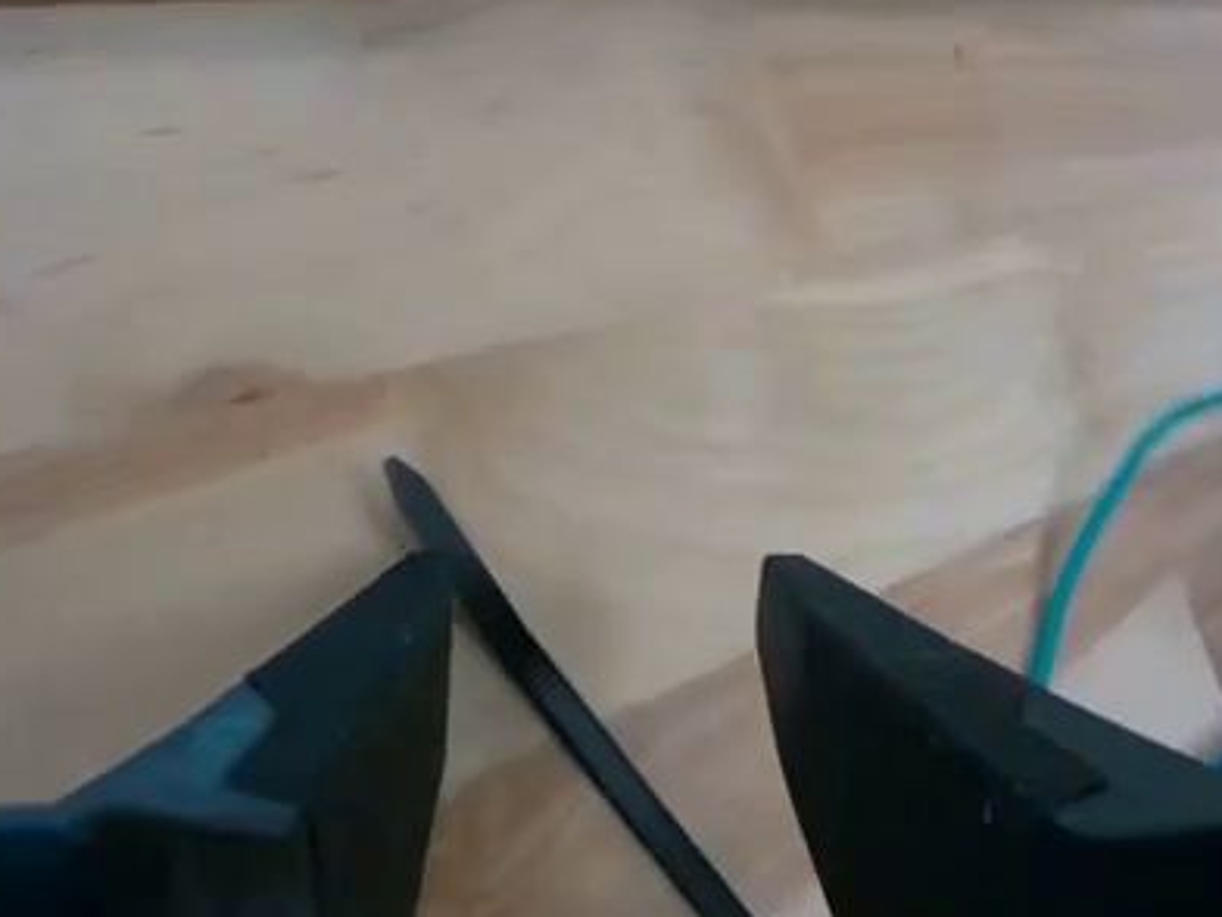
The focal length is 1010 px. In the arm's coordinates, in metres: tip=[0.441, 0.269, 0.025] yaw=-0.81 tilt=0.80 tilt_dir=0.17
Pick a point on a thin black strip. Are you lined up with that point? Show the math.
Thin black strip: at (553, 693)
Going straight down, the gripper lands at: (556, 605)
Offset right in the picture ≈ 0.000 m
Offset up in the picture ≈ -0.011 m
Picture right, in the arm's axes = (cos(yaw), sin(yaw)) = (cos(-0.81), sin(-0.81)) = (0.689, -0.724)
Picture up, in the arm's axes = (-sin(yaw), cos(yaw)) = (0.724, 0.689)
Move = offset right × picture right + offset up × picture up = 0.000 × (0.689, -0.724) + (-0.011) × (0.724, 0.689) = (-0.008, -0.008) m
Target = tip + move = (0.441, 0.269) + (-0.008, -0.008) = (0.433, 0.261) m
Length of the move = √((-0.008)² + (-0.008)²) = 0.011 m
Lined up (within 0.02 m)? 0.011 < 0.02, so yes
